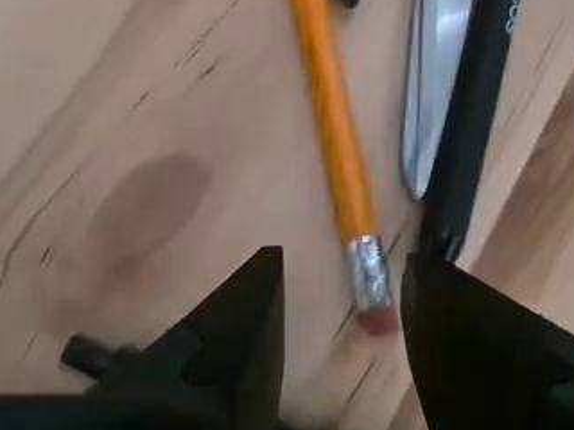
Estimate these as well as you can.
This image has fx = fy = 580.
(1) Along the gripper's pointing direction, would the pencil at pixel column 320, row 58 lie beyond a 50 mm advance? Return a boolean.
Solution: false
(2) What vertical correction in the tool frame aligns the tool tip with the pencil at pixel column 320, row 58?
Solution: up: 33 mm
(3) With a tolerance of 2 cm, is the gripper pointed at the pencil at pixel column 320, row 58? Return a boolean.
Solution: false
